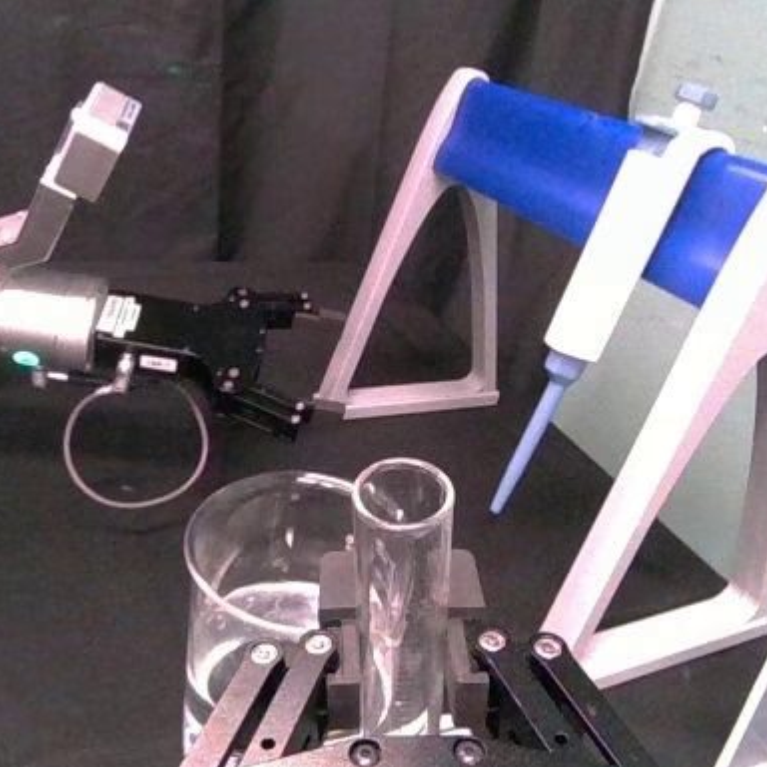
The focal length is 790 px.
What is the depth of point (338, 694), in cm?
13.4
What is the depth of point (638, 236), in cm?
37.0
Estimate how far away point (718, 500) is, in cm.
87.9
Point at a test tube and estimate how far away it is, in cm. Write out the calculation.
Location: (404, 498)
Endpoints: (358, 596), (448, 596)
Size in the image = 448 - 358 = 90 px
Real size ≈ 1.6 cm
Distance from the camera = focal length * real size / size in the image = 790 * 1.6 / 90 = 14.0 cm
